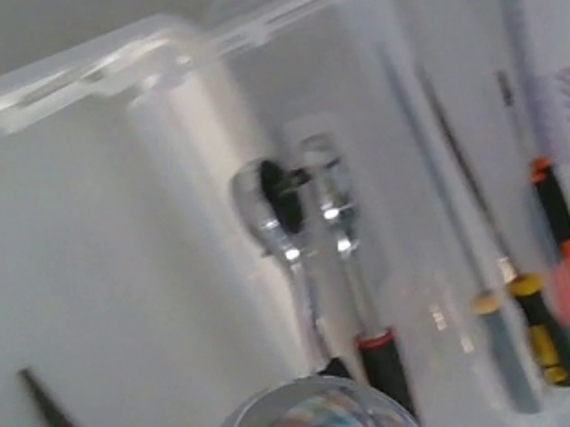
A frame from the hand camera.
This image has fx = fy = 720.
distance from camera to the surface at column 110, row 55	24.0 cm
3D distance between the surface at column 512, row 227 and the surface at column 274, row 143	12.8 cm
distance from the surface at column 432, row 110 to the surface at column 110, row 55	12.7 cm
camera-to-surface at column 432, row 110 distance	29.1 cm
distance camera to the surface at column 161, row 300	32.4 cm
